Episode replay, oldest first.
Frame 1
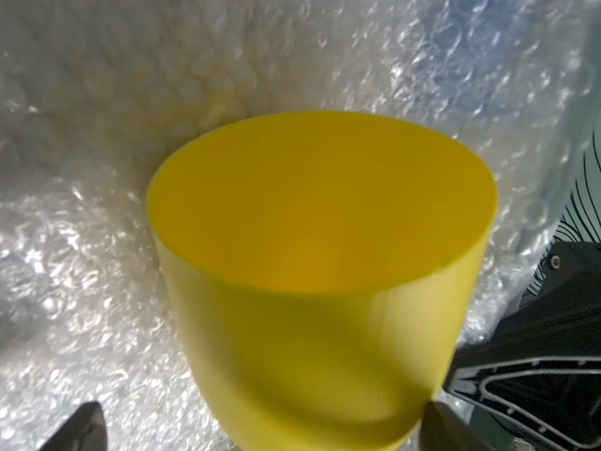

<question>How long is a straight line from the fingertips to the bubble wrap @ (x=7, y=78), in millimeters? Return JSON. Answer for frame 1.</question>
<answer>{"value_mm": 92}</answer>
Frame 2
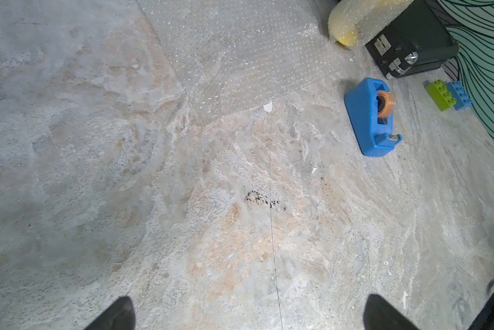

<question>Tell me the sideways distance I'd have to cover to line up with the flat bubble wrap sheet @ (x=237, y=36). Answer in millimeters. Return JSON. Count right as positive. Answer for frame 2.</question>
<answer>{"right_mm": -19}</answer>
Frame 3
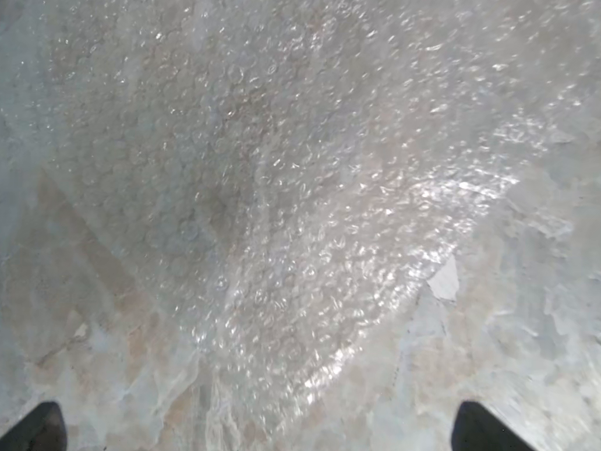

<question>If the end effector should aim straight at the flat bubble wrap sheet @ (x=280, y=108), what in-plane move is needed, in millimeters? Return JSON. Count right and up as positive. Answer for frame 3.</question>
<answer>{"right_mm": 13, "up_mm": 31}</answer>
